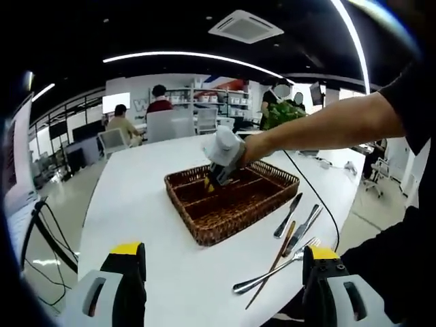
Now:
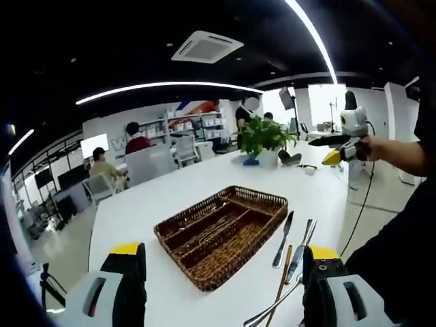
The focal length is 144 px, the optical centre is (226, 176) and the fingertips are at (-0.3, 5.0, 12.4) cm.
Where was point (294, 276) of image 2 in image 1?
[293, 251]
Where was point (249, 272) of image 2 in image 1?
[250, 235]
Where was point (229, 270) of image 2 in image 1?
[231, 229]
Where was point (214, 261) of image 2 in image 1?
[217, 218]
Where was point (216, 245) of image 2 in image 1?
[223, 204]
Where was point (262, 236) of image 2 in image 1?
[269, 204]
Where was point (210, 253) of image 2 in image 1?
[215, 210]
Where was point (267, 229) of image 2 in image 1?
[275, 199]
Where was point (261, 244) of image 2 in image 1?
[266, 213]
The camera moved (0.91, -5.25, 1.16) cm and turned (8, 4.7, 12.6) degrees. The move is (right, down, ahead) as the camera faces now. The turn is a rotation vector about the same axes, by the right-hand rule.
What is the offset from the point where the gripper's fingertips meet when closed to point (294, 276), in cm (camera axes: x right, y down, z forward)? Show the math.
Match in image 1: (293, 251)
Lens distortion: too large to triangulate
Estimated depth ≈ 21.7 cm
Right of the camera ≈ 14.0 cm
Down from the camera ≈ 20.5 cm
From the fingertips = (right, down, depth) − fingertips = (14.0, 20.5, 21.7) − (-0.3, 5.0, 12.4) = (14.3, 15.5, 9.3) cm
Would closing now pinch that exact spot? no
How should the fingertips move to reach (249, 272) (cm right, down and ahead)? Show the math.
Match in image 1: (250, 235)
Lens distortion: too large to triangulate
Estimated depth ≈ 25.8 cm
Right of the camera ≈ 5.1 cm
Down from the camera ≈ 20.5 cm
From the fingertips = (right, down, depth) − fingertips = (5.1, 20.5, 25.8) − (-0.3, 5.0, 12.4) = (5.4, 15.5, 13.4) cm
Would closing now pinch that exact spot? no
